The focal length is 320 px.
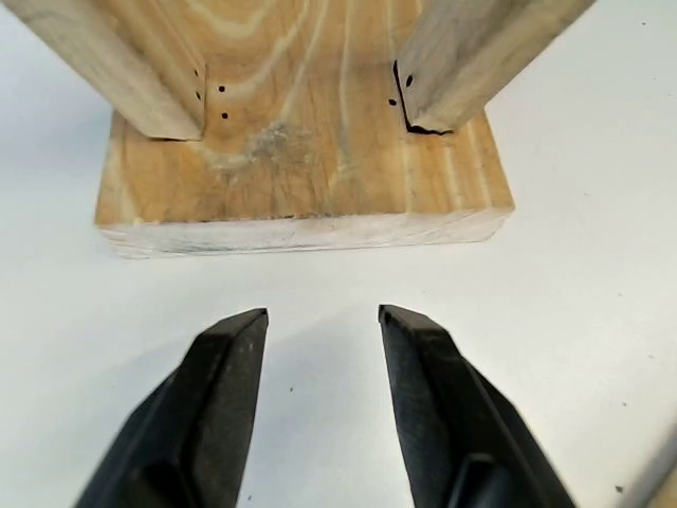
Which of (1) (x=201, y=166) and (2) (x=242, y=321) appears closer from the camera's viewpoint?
(2) (x=242, y=321)

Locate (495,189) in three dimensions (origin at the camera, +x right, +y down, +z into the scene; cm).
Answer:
(6.6, -3.7, 12.9)

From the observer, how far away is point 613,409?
13.1cm

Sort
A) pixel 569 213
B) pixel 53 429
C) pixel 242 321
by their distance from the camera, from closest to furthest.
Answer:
pixel 242 321 < pixel 53 429 < pixel 569 213

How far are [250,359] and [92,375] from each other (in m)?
0.081

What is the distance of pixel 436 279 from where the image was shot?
14.1cm

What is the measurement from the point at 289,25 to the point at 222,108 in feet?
0.184

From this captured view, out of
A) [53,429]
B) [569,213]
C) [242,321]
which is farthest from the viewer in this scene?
[569,213]

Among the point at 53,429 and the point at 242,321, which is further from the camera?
the point at 53,429

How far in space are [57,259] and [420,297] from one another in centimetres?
15.1

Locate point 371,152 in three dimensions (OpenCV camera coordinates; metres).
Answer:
(0.016, -0.053, 0.130)

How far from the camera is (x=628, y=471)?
0.123 m

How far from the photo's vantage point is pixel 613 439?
127mm

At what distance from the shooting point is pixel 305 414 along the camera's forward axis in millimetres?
118

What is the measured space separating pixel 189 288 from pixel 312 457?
0.080 m

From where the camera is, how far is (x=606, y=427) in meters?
0.128

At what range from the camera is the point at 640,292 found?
0.148 metres

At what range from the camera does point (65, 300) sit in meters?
0.128

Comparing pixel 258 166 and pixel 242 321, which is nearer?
pixel 242 321

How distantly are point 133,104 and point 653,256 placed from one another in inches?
9.12

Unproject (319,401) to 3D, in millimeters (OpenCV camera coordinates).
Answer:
(-5, 44, 120)

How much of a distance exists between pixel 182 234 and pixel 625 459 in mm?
194

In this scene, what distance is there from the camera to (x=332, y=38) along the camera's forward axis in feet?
0.487
